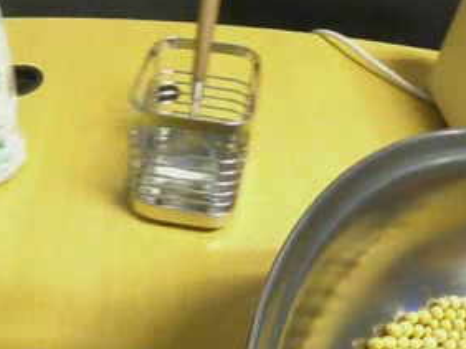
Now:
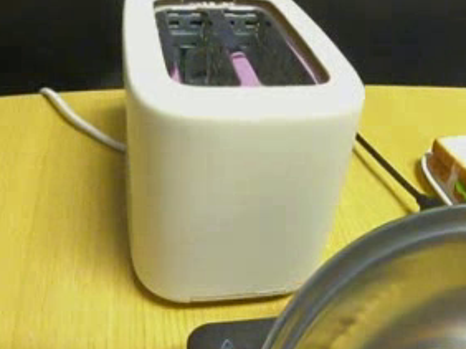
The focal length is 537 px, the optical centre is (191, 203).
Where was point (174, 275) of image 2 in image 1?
out of view
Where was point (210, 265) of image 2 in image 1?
out of view
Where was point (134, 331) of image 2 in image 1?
out of view
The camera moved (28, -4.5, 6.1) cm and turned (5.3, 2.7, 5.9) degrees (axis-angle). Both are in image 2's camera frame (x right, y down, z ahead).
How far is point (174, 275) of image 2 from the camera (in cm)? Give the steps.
Same point in image 1: out of view, so can't triangulate
Depth ≈ 32.1 cm
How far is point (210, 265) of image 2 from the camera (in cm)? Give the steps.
Same point in image 1: out of view, so can't triangulate
Depth ≈ 31.5 cm
